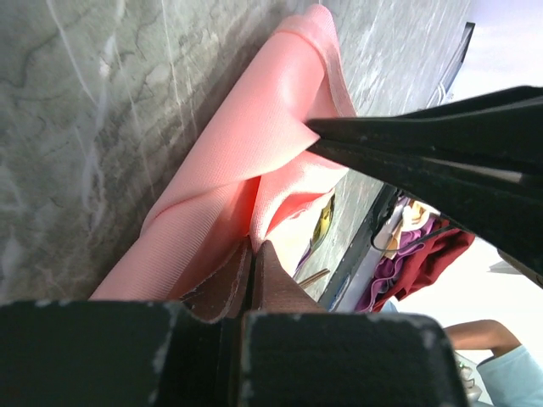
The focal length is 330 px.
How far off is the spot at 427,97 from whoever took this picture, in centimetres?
About 45.0 centimetres

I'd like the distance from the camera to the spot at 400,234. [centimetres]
About 72.5 centimetres

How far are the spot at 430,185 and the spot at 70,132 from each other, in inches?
About 3.3 inches

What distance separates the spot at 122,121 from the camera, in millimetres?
About 81 millimetres

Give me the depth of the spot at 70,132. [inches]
About 2.8 inches

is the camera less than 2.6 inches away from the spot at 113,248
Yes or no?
No

